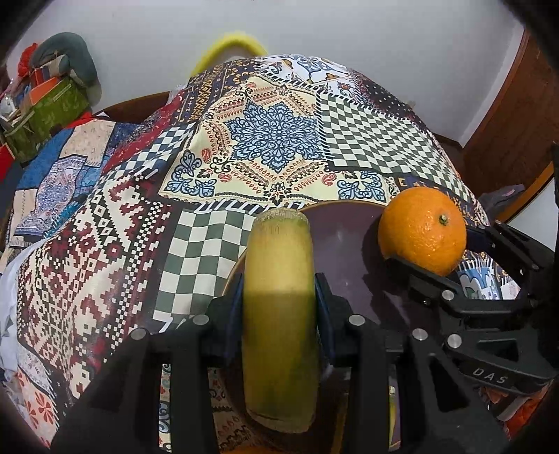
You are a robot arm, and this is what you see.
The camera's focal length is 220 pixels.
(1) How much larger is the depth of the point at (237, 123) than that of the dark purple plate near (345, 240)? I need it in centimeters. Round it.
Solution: 10
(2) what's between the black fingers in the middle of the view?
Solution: a long yellow-green fruit
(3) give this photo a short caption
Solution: robot gripper over fruit on patchwork fabric
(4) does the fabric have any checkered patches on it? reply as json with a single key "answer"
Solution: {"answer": "yes"}
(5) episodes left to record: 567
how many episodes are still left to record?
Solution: 567 episodes
